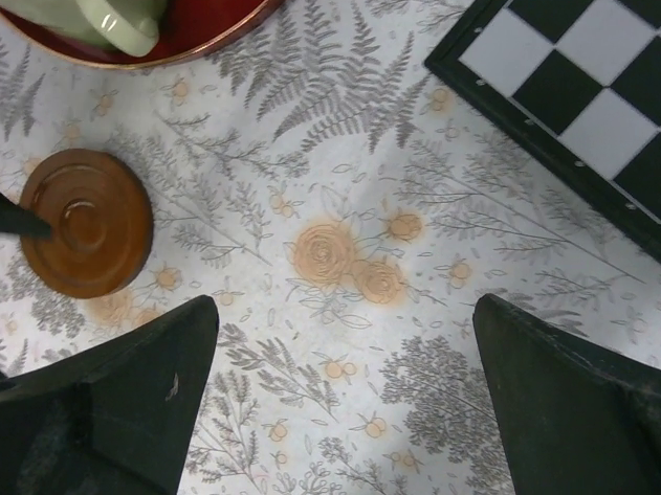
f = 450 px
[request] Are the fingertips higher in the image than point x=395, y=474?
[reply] Yes
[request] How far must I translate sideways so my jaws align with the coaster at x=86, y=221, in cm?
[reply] Left 19.2 cm
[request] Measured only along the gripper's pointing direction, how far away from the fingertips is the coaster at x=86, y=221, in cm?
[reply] 14.6 cm
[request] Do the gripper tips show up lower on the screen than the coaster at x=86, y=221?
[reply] Yes
